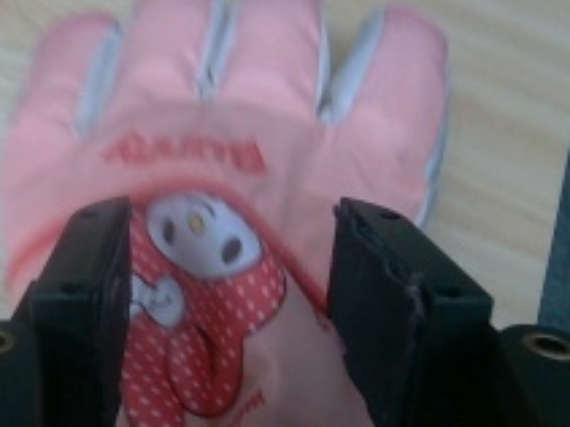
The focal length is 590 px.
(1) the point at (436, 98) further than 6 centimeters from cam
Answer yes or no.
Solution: yes
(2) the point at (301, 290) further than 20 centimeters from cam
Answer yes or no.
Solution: no
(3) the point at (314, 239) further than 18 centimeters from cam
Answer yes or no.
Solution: no
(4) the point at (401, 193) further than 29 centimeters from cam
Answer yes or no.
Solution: no
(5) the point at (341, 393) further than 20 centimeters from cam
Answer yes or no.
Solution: no
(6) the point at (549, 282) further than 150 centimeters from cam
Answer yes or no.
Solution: no
